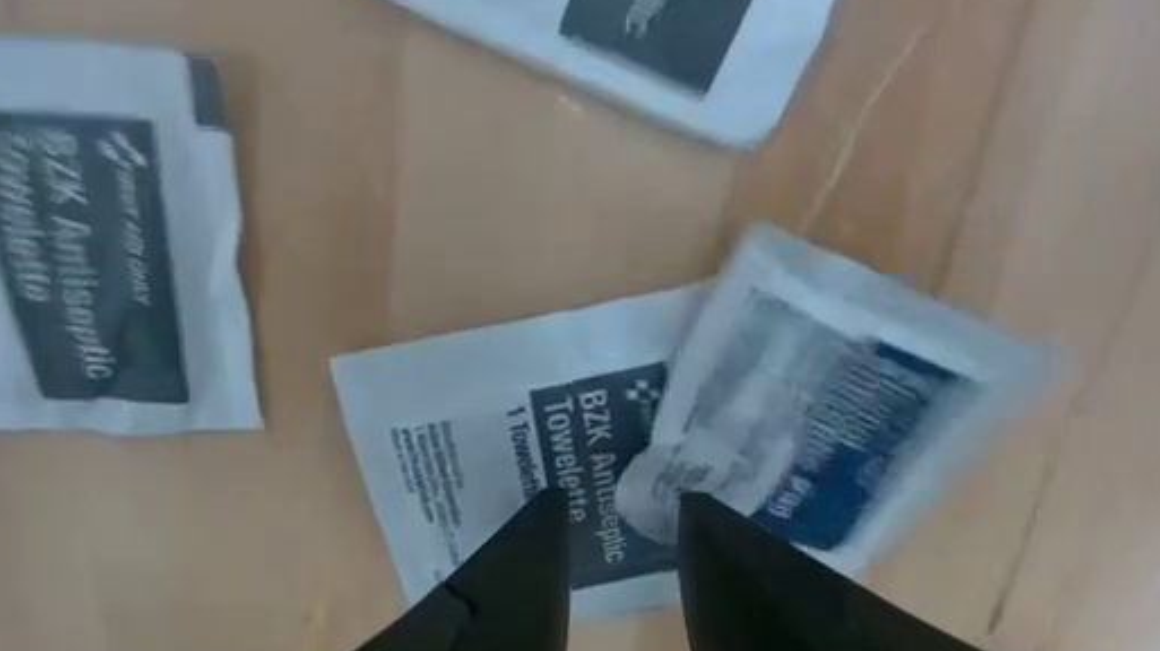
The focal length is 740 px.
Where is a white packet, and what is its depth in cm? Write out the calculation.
Location: (39, 304)
Endpoints: (46, 39), (46, 428)
Span in pixels = 428 - 39 = 389 px
True span ≈ 5.0 cm
Depth = focal length * true span / span in pixels = 740 * 5.0 / 389 = 9.5 cm
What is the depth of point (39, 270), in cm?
9.2
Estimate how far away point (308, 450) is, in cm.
10.6
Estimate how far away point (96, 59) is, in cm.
8.4
